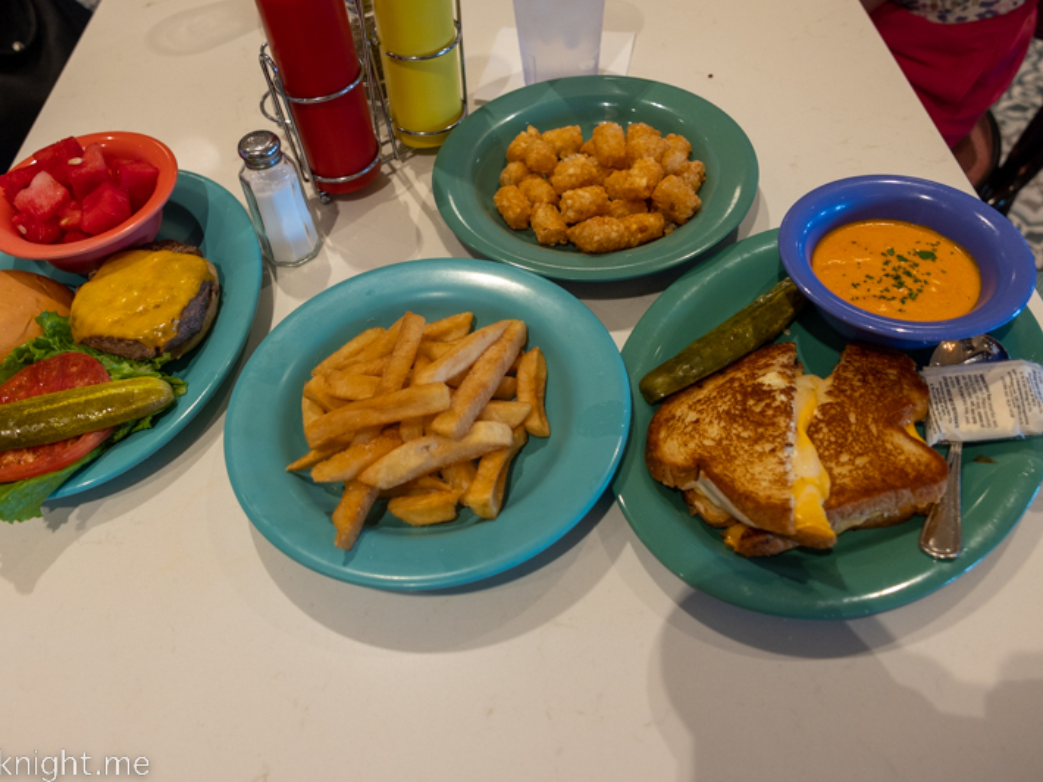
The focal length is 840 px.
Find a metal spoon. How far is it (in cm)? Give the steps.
Location: (951, 500)
Opposite edges: (939, 556), (971, 338)
Size in pixels = sqrt((971 - 939)^2 + (556 - 338)^2) = 220 px
Actual size ≈ 10.6 cm
Depth = focal length * actual size / size in pixels = 840 * 10.6 / 220 = 40.5 cm
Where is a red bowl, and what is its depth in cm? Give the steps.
Location: (100, 241)
Opposite edges: (0, 250), (177, 171)
Size in pixels = sqrt((177 - 0)^2 + (250 - 171)^2) = 194 px
Actual size ≈ 12.0 cm
Depth = focal length * actual size / size in pixels = 840 * 12.0 / 194 = 52.0 cm
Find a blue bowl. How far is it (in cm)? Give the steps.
Location: (920, 210)
Opposite edges: (779, 228), (1034, 278)
Size in pixels = sqrt((1034 - 779)^2 + (278 - 228)^2) = 260 px
Actual size ≈ 14.3 cm
Depth = focal length * actual size / size in pixels = 840 * 14.3 / 260 = 46.2 cm
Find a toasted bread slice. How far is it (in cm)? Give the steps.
Location: (865, 447)
Opposite edges: (774, 553), (910, 359)
Size in pixels = sqrt((910 - 774)^2 + (553 - 359)^2) = 237 px
Actual size ≈ 11.8 cm
Depth = focal length * actual size / size in pixels = 840 * 11.8 / 237 = 41.8 cm
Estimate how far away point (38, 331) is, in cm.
50.6
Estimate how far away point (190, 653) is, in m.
0.429
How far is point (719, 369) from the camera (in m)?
0.469
